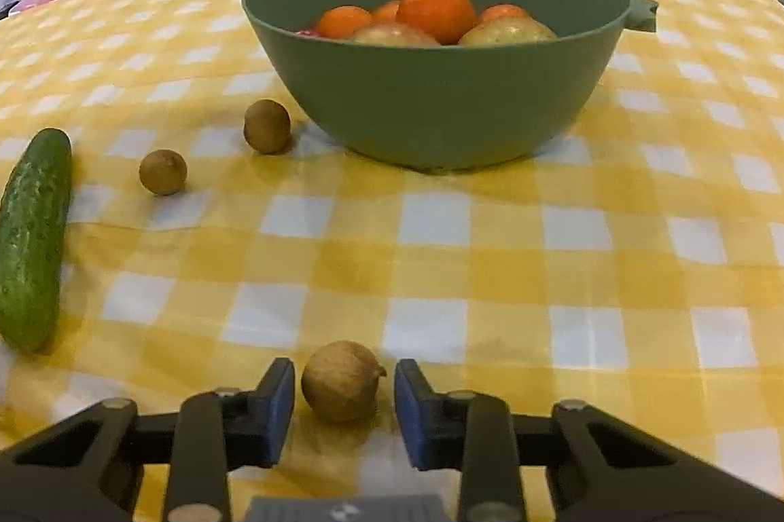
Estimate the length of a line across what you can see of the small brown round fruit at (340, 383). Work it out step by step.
Real size ≈ 2.9 cm
Endpoints: (328, 423), (353, 341)
Size in pixels = sqrt((353 - 328)^2 + (423 - 341)^2) = 86 px
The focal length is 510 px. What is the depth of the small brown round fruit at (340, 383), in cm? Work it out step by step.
Distance from the camera = focal length * real size / size in pixels = 510 * 2.9 / 86 = 17.2 cm
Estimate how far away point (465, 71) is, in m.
0.173
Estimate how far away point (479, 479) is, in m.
0.066
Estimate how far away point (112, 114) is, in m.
0.328
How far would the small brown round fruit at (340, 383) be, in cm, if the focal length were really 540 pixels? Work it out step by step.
Distance from the camera = focal length * real size / size in pixels = 540 * 2.9 / 86 = 18.2 cm
